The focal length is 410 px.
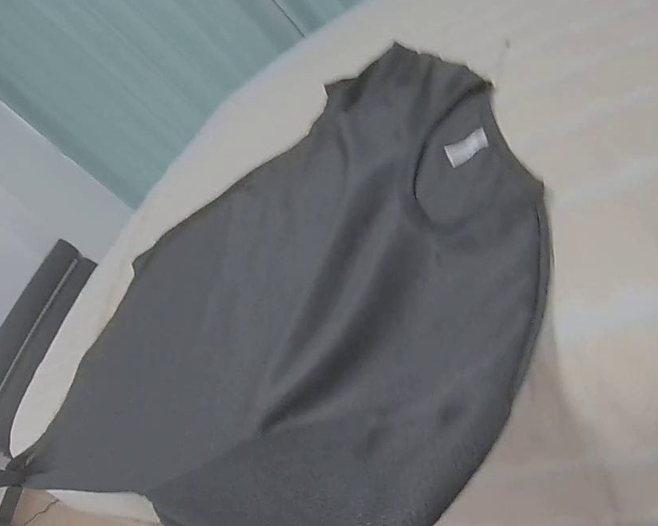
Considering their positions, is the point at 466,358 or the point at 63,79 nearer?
the point at 466,358

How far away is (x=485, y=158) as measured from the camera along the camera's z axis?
0.265 m

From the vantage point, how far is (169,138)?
230.8 cm

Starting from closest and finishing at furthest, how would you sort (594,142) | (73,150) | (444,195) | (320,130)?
(594,142) < (444,195) < (320,130) < (73,150)

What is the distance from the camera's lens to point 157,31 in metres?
1.842

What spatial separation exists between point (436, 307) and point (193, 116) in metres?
2.266

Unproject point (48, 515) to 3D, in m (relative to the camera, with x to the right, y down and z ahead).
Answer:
(-1.282, 1.041, 1.417)

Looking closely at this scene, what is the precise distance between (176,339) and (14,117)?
275.7 cm

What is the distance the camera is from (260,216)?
0.449 meters

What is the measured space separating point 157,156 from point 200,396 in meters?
2.421

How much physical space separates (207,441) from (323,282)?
0.139 m

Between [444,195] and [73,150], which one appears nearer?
[444,195]

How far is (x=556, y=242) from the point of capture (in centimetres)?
18.6

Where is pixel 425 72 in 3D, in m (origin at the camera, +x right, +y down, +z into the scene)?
(0.096, -0.199, 0.414)

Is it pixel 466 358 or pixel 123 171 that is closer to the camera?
pixel 466 358

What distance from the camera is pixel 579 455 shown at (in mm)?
147

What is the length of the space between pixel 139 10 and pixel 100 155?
39.60 inches

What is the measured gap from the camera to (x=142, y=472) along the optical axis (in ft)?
0.991

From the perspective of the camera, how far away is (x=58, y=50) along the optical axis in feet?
6.394

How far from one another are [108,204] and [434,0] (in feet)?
8.237

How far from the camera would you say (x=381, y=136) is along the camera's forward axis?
0.379 metres

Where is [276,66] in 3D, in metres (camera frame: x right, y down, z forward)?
(-0.184, -0.676, 1.395)

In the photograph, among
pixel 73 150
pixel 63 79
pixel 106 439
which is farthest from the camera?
pixel 73 150
